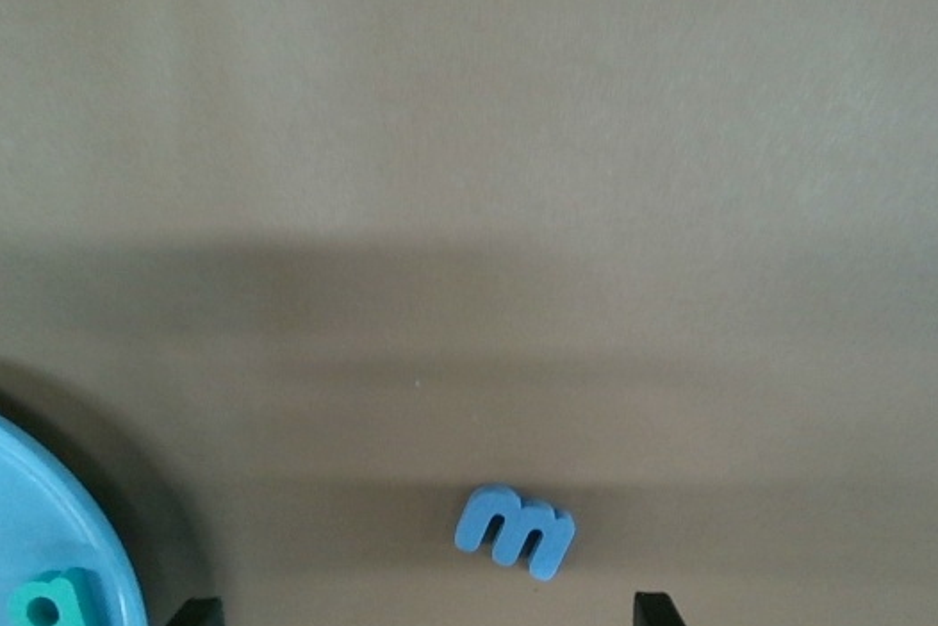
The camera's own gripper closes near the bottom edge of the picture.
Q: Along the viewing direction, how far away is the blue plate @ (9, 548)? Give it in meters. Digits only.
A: 0.237
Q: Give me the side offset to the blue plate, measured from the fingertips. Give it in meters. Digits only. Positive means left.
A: +0.152
